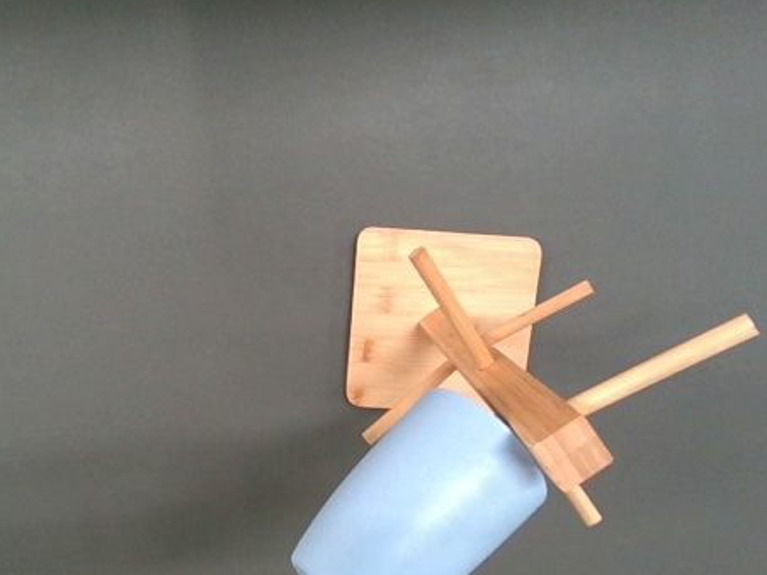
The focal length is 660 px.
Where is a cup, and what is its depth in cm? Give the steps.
Position in the image: (441, 490)
Edge pixels: (361, 462), (469, 570)
Size in the image = sqrt((469 - 361)^2 + (570 - 462)^2) = 153 px
Real size: about 6.8 cm
Depth = focal length * real size / size in the image = 660 * 6.8 / 153 = 29.3 cm
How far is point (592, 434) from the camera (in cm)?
26.4
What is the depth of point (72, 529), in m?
0.643
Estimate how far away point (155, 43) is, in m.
0.549
